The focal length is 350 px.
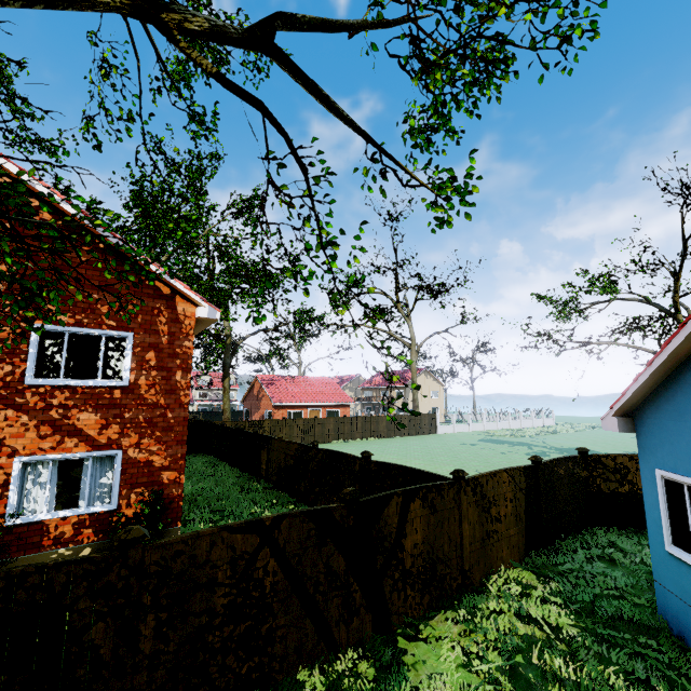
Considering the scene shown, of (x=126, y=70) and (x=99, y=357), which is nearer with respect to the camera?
(x=126, y=70)

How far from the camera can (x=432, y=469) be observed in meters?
20.7

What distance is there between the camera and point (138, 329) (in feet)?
30.5

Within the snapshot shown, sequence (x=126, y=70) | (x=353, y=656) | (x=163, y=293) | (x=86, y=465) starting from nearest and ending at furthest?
(x=353, y=656) → (x=126, y=70) → (x=86, y=465) → (x=163, y=293)

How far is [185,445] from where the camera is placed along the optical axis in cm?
957

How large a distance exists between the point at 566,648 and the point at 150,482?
9495mm

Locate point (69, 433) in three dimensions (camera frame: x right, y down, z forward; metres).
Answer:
(-6.55, 2.09, 8.20)

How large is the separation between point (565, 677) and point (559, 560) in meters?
4.17

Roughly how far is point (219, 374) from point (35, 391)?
67.3m

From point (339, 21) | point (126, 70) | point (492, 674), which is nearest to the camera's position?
point (339, 21)

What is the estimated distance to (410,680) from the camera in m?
5.16

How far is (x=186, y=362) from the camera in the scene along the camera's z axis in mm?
9852

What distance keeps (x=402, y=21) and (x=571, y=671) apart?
30.2 feet

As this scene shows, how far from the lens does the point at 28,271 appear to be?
814cm

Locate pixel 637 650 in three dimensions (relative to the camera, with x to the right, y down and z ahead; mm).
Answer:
(4824, 5038, 5707)

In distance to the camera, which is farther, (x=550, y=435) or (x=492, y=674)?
(x=550, y=435)

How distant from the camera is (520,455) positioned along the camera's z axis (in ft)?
84.8

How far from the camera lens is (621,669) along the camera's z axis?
17.3ft

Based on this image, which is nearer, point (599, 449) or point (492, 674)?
point (492, 674)

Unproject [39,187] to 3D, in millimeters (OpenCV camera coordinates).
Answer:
(-7274, -3759, 8211)

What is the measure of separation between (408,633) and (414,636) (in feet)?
0.35

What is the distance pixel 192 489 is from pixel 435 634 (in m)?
12.3

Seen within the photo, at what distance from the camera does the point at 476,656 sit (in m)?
5.64
